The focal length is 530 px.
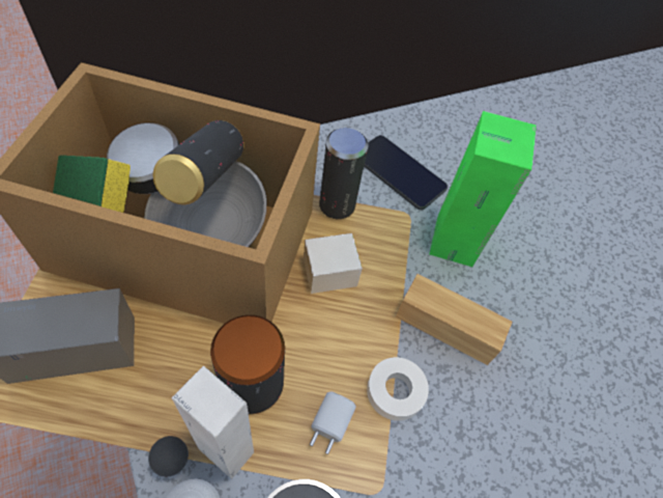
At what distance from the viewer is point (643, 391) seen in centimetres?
65.5

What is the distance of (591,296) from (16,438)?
116.9 centimetres

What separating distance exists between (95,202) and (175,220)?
0.362 feet

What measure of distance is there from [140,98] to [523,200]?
22.14 inches

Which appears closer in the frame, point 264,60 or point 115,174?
point 115,174

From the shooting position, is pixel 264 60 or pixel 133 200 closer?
pixel 133 200

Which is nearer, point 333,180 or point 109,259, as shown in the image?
point 109,259

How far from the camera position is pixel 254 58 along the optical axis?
107.3 centimetres

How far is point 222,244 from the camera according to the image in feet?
1.689

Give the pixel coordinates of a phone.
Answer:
(403, 173)

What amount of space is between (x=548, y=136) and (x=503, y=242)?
25.0 cm

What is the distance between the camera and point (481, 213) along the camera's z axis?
639 mm

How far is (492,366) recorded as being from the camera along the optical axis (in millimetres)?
655

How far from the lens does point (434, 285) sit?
65.3cm

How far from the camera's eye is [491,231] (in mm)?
661

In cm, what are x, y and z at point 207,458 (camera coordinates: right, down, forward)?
(-13.3, 22.4, 56.7)

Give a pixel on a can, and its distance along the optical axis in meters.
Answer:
(142, 154), 0.616 meters

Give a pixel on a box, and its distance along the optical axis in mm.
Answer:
(65, 335), 549 mm

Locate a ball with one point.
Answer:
(168, 455)

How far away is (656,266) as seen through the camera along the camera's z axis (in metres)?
0.762

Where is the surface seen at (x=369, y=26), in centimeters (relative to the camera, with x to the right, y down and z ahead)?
(8.0, -47.2, 112.0)
